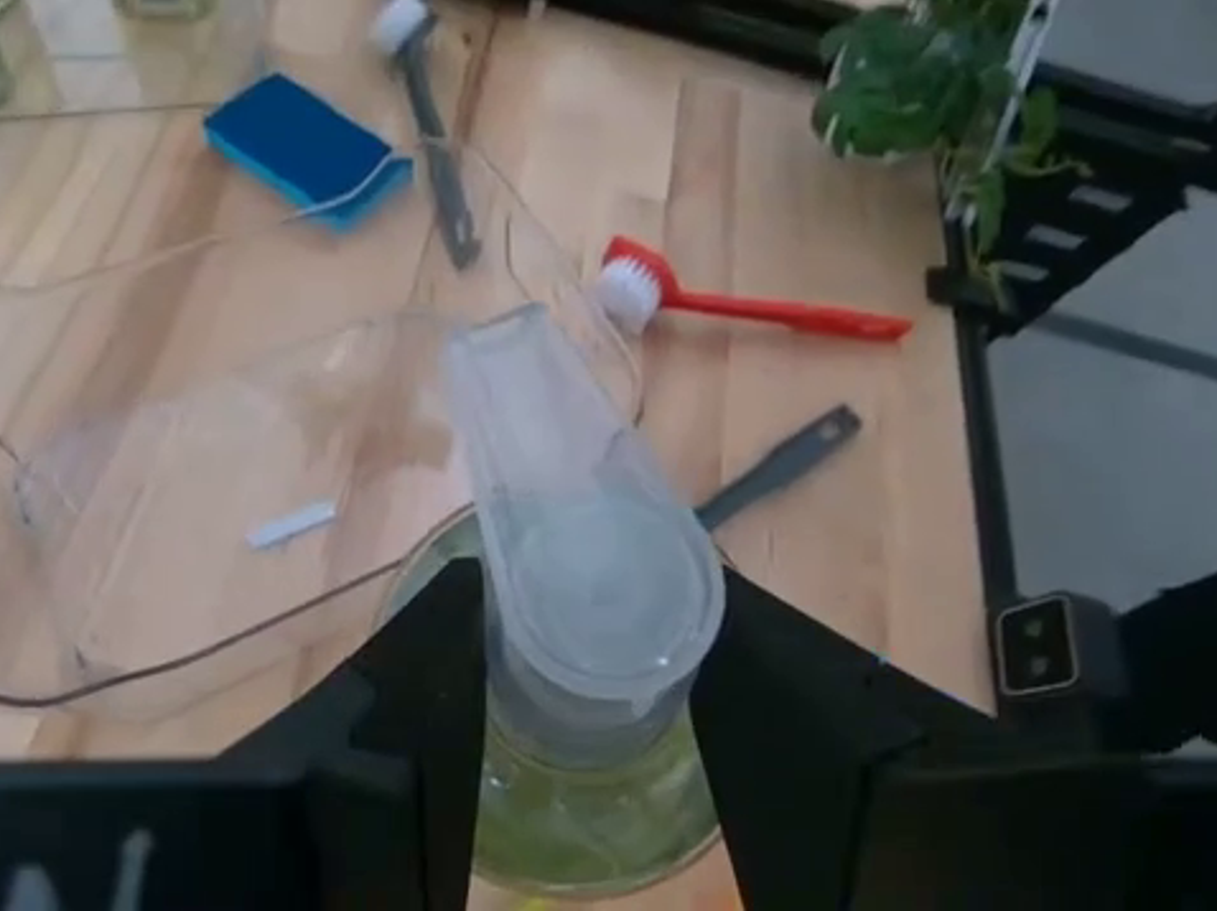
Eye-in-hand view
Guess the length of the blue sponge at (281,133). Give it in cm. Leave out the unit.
11.1

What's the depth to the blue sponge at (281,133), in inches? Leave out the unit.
18.8

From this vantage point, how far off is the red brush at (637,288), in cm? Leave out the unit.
44.8

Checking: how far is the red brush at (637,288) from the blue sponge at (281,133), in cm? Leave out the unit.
22.7

